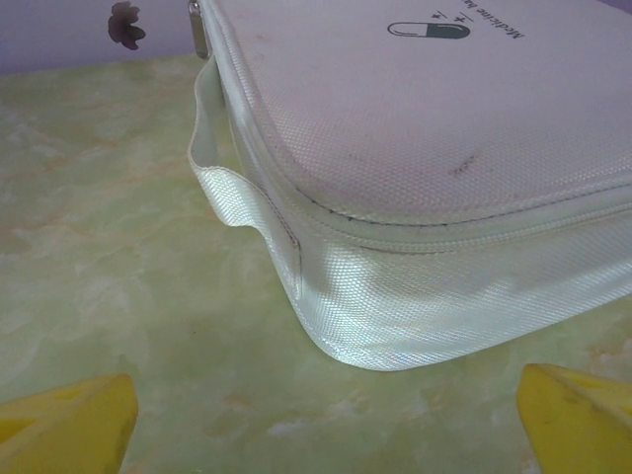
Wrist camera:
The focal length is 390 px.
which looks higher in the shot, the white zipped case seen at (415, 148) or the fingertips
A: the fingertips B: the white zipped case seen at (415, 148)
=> B
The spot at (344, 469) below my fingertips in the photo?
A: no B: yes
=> B
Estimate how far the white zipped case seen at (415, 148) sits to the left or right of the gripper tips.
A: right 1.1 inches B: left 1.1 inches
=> A
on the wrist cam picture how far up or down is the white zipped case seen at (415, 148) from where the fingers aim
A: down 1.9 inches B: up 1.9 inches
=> B
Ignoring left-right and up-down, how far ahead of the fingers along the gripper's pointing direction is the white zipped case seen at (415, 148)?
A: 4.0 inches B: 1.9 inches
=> B
